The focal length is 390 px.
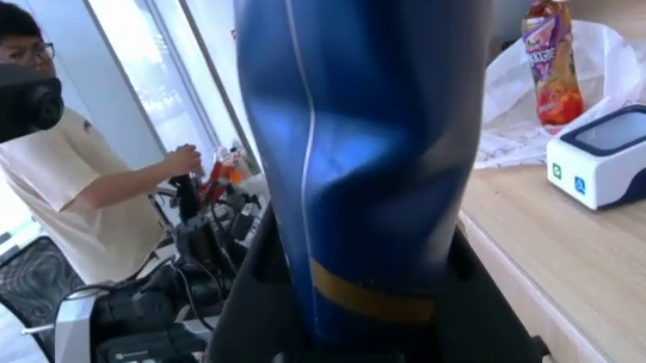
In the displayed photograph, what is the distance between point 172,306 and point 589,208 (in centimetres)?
56.0

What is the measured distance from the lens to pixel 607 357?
0.914ft

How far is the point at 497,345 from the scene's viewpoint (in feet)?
0.216

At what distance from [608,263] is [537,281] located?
6.0 centimetres

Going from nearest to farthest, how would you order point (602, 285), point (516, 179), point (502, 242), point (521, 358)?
point (521, 358) < point (602, 285) < point (502, 242) < point (516, 179)

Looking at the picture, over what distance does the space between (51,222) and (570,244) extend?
4.458ft

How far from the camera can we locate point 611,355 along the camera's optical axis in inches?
10.93

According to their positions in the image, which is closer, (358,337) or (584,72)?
(358,337)

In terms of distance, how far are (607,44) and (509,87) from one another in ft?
0.610

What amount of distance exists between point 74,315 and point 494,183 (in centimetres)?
66.2

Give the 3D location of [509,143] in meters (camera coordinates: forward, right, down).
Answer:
(0.640, 0.304, -0.062)

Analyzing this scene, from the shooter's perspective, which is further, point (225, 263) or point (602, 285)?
point (225, 263)

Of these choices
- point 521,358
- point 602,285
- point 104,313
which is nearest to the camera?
point 521,358

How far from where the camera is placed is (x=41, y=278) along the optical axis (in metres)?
1.887

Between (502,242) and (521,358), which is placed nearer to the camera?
(521,358)

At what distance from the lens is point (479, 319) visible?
0.071 meters

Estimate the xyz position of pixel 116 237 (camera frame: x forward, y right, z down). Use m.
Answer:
(1.339, -0.705, 0.190)

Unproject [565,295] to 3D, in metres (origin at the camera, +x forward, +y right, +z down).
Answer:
(0.339, 0.210, 0.099)

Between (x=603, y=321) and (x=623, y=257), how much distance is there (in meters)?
0.079

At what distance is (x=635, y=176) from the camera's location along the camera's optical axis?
39.5cm

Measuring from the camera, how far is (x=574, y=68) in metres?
0.627

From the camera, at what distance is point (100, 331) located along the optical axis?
624 mm

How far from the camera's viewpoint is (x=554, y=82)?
62.6 centimetres
